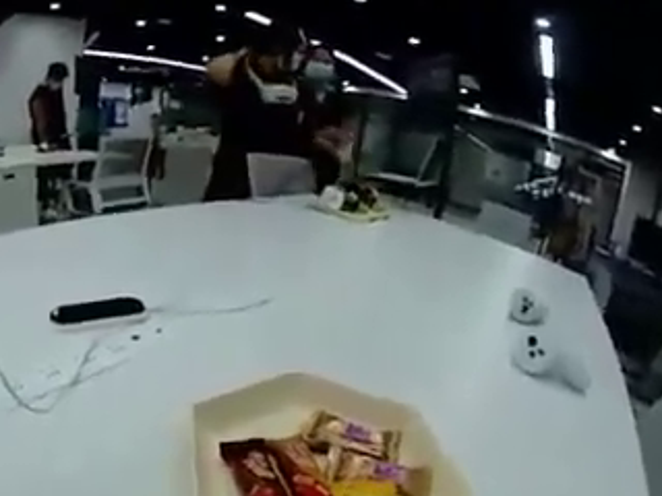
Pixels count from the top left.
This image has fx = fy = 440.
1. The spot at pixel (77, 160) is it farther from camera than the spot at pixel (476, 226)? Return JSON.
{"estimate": false}
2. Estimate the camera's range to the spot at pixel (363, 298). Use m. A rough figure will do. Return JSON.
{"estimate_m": 0.72}
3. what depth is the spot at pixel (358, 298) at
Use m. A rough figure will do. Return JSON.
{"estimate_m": 0.71}
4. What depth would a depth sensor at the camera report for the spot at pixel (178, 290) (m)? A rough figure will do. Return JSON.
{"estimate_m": 0.60}
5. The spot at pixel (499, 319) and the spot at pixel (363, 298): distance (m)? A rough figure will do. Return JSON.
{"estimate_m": 0.28}
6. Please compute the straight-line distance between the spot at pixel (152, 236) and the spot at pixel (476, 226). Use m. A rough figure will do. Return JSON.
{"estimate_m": 4.71}
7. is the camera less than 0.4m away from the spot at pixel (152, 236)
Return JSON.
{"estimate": false}
